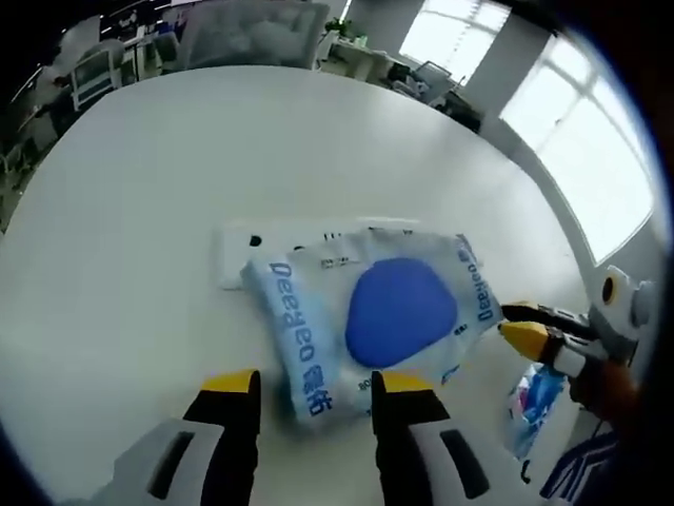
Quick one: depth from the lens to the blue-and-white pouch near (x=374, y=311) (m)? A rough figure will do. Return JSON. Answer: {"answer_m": 0.14}
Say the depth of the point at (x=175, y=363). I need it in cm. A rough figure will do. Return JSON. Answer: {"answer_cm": 11}
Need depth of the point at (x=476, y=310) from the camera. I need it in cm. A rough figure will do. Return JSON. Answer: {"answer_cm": 16}
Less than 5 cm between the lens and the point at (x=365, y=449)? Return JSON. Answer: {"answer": false}
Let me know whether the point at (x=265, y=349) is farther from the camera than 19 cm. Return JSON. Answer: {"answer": false}
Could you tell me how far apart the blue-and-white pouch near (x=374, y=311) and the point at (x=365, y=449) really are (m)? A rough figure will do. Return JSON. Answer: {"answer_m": 0.10}
